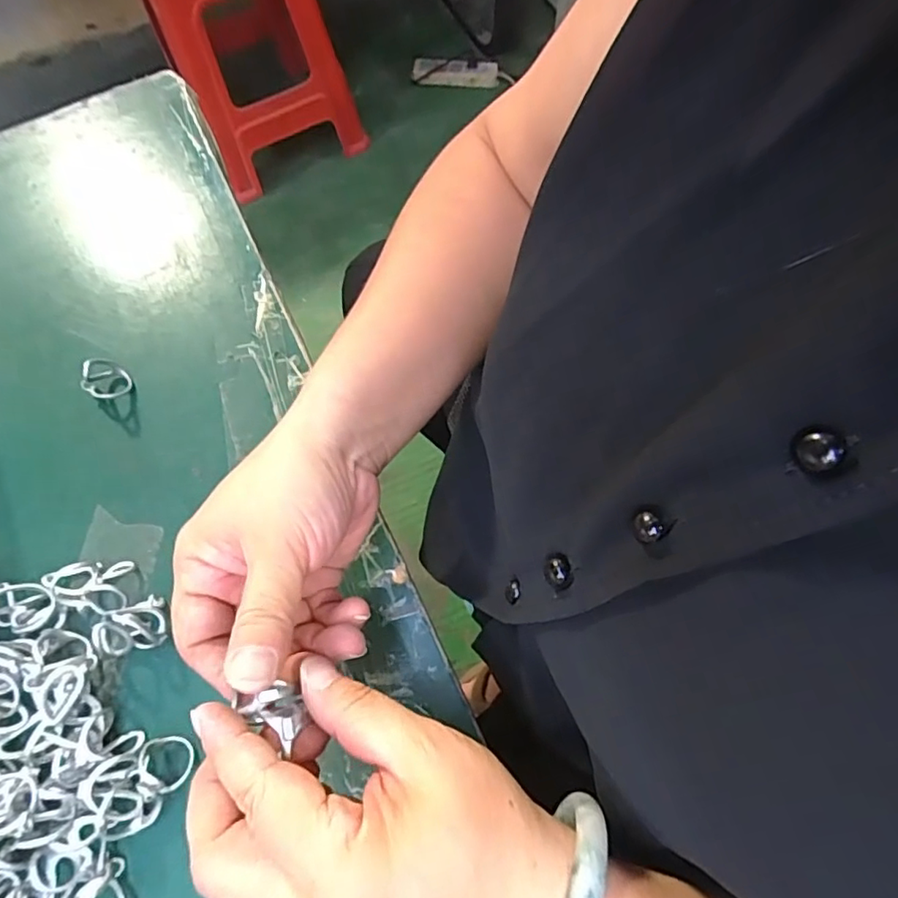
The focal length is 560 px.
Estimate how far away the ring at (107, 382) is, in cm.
34.1
